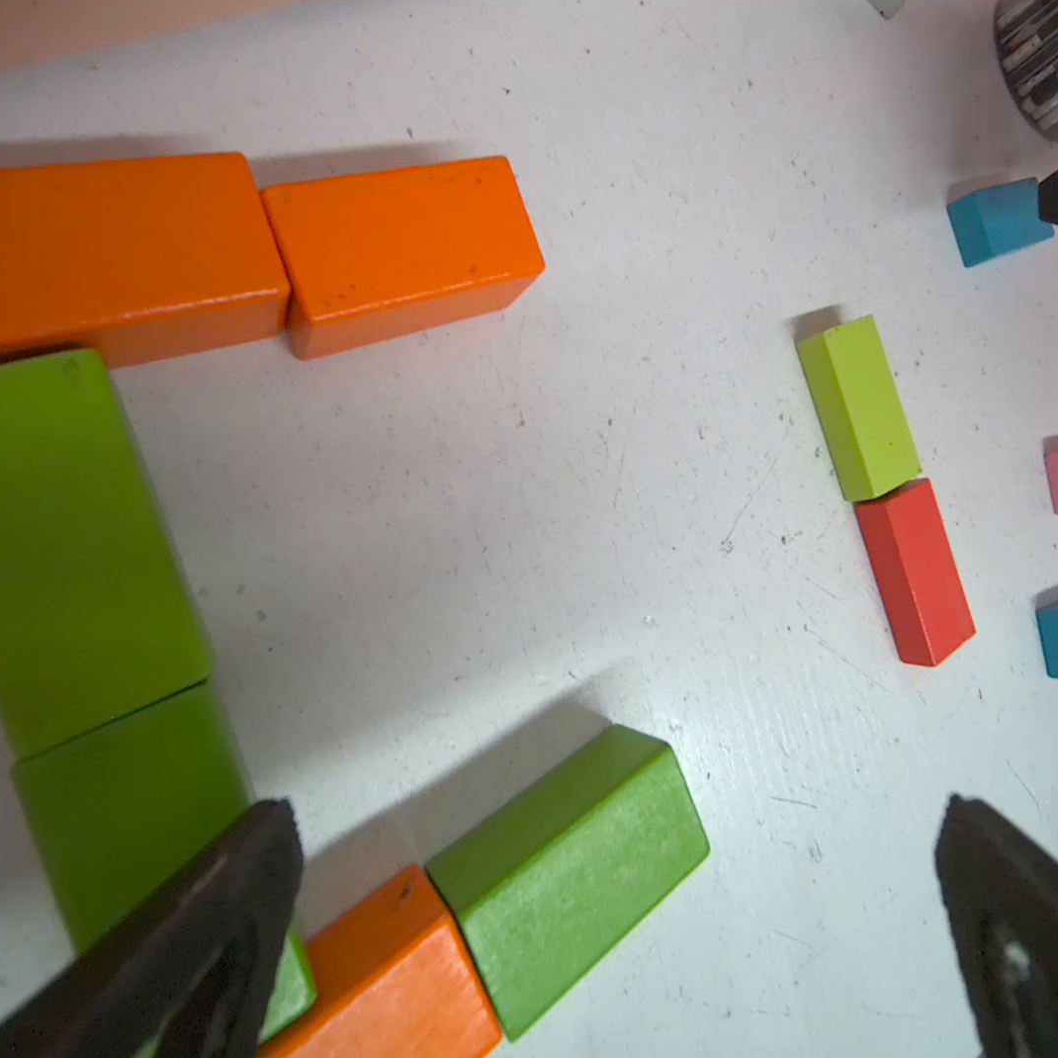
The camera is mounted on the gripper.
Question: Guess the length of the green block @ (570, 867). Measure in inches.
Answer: It comes to about 2.3 inches.

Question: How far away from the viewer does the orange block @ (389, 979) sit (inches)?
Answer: Maybe 5.0 inches.

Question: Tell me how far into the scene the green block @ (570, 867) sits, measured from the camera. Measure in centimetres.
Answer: Around 14.7 centimetres.

